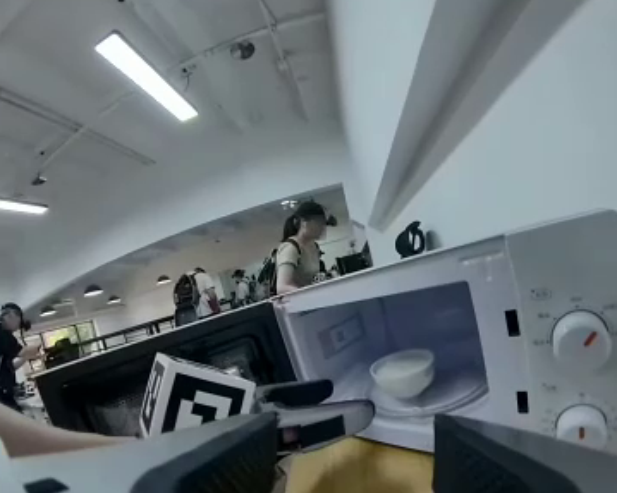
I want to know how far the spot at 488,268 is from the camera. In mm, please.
183 millimeters
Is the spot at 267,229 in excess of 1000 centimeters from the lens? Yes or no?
no
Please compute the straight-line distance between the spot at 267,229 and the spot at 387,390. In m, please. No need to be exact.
4.61 meters
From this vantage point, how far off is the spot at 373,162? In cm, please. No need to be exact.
175 centimeters
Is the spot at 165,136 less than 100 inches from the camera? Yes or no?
no
